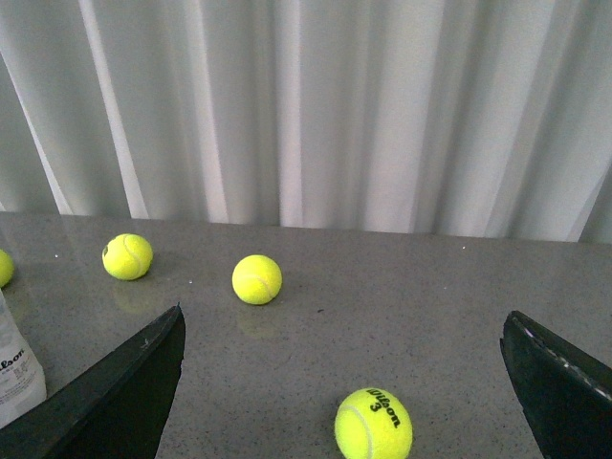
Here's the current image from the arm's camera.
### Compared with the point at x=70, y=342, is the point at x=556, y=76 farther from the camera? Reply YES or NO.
YES

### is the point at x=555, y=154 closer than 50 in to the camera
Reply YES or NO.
YES

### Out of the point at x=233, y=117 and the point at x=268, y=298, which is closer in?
the point at x=268, y=298

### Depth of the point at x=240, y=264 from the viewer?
20.2 in

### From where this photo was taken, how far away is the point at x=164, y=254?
24.9 in

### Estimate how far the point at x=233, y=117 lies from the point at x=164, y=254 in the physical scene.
10.0 in

